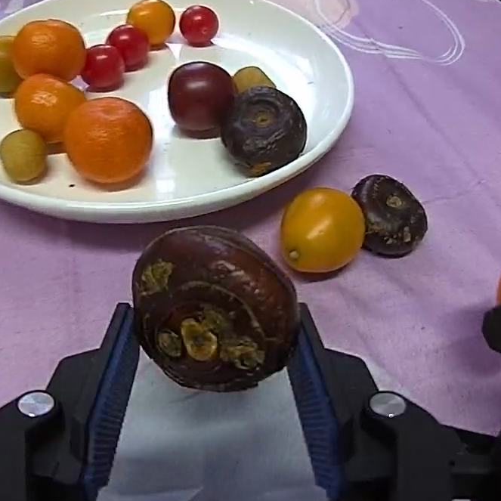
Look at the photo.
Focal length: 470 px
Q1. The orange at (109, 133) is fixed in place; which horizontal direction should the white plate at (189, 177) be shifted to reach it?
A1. left

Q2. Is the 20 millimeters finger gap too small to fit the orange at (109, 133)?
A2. yes

